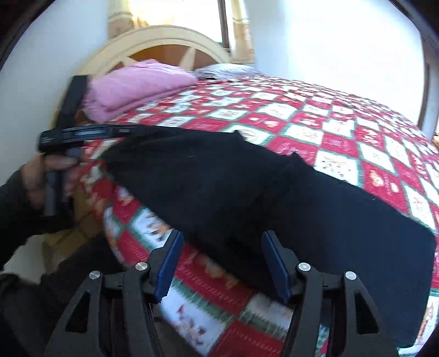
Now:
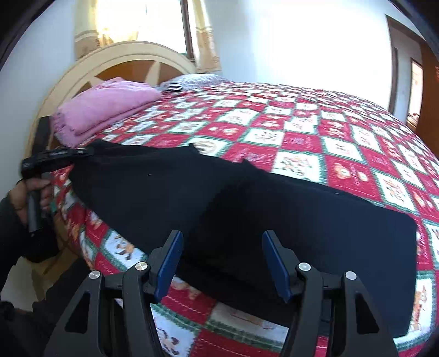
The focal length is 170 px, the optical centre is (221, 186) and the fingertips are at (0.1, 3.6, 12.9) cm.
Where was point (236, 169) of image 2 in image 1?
[283, 160]
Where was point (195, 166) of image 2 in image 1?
[239, 154]
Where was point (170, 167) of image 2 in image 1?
[213, 151]
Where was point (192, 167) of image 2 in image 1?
[235, 154]
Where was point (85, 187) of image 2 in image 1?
[116, 163]
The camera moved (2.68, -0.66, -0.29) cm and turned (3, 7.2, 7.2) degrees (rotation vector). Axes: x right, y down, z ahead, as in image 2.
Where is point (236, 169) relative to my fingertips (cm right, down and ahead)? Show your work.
Match in image 1: (283, 160)
Lens distortion: too large to triangulate
Depth by eye ≈ 20.6 cm
Right of the camera = (x - centre x) · depth / focal length = (236 - 221) · 20.6 / 170 = 1.8 cm
Down from the camera = (y - centre y) · depth / focal length = (169 - 186) · 20.6 / 170 = -2.1 cm
From the fingertips = (right, down, depth) - fingertips = (1.8, -2.1, 20.6) - (0.1, 3.6, 12.9) = (1.7, -5.7, 7.7) cm
Between the fingers? no
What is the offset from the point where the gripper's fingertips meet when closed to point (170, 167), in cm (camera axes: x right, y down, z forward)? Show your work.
Match in image 1: (213, 151)
Lens distortion: too large to triangulate
Depth by eye ≈ 22.6 cm
Right of the camera ≈ -7.0 cm
Down from the camera ≈ -2.6 cm
From the fingertips = (right, down, depth) - fingertips = (-7.0, -2.6, 22.6) - (0.1, 3.6, 12.9) = (-7.1, -6.2, 9.7) cm
Between the fingers? no
